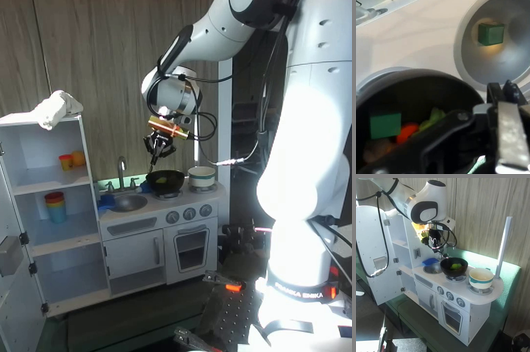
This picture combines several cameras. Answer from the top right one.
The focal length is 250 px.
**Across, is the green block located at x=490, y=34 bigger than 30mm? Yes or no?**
yes

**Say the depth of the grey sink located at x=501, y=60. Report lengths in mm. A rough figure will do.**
434mm

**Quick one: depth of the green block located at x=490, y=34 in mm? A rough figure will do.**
408mm

